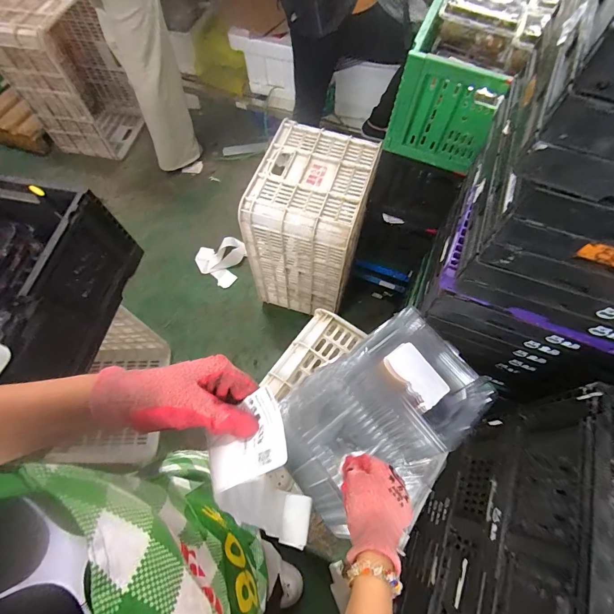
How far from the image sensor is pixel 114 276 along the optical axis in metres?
0.78

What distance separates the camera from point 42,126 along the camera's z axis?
1.94 meters

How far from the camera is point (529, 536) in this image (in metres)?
0.48

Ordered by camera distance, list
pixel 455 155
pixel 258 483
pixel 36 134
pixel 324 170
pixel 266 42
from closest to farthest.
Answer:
pixel 258 483 → pixel 455 155 → pixel 324 170 → pixel 266 42 → pixel 36 134

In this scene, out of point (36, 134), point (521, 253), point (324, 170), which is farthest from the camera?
point (36, 134)

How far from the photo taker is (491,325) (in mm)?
577

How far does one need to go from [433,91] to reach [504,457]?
2.301 feet

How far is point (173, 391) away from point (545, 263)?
0.41 metres

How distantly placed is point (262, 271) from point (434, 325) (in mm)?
732

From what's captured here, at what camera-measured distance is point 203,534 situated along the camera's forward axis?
320 mm

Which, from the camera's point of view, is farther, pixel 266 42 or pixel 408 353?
pixel 266 42

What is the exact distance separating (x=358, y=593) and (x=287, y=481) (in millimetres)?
239

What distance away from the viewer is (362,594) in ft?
1.00

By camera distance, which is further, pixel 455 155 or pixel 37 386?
pixel 455 155

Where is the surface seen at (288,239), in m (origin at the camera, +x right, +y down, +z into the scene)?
(-0.052, -0.194, 0.989)

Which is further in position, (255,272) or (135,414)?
(255,272)

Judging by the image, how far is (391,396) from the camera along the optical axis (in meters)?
0.58

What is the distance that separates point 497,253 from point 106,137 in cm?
227.4

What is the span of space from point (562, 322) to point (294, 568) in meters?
1.05

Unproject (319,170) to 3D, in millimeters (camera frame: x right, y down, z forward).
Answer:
(36, -400, 1017)

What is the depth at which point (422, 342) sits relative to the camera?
0.63 m

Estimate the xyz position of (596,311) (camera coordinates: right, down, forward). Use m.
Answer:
(0.357, 0.005, 0.427)

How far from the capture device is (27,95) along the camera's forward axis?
172.2 cm
